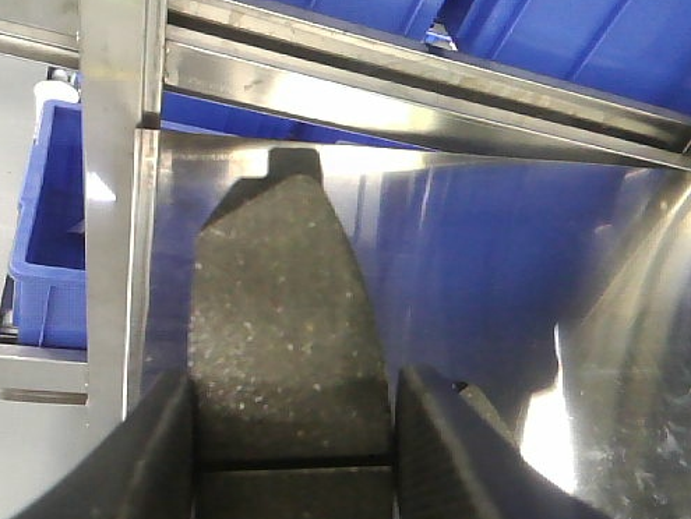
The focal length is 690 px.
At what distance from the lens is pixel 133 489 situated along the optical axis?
7.9 cm

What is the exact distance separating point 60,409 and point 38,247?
0.491 metres

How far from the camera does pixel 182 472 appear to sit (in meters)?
0.100

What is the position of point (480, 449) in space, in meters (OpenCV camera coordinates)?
(0.017, 0.024, 0.090)

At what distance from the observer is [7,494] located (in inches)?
43.28

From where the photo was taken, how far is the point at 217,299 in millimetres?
113

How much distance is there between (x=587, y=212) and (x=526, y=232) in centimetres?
7.9

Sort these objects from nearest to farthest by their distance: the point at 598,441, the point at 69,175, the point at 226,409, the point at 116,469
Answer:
1. the point at 116,469
2. the point at 226,409
3. the point at 598,441
4. the point at 69,175

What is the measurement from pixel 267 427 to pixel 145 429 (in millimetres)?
21

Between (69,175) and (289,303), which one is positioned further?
(69,175)

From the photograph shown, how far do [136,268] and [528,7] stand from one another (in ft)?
1.510

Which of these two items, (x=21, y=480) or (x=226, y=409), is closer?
(x=226, y=409)

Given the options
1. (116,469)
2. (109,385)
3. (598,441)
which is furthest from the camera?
(109,385)

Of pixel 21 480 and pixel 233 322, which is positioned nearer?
pixel 233 322

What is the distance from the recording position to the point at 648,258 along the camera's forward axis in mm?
610

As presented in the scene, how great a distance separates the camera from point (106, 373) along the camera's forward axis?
0.799m

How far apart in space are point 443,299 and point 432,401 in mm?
409

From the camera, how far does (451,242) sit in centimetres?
55.7

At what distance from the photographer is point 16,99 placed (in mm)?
1811

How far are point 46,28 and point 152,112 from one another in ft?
0.352

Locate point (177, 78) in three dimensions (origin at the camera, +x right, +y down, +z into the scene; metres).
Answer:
(-0.140, -0.151, 0.563)

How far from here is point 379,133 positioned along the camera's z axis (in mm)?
645

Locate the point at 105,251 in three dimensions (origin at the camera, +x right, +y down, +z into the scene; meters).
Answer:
(-0.234, -0.007, 0.656)
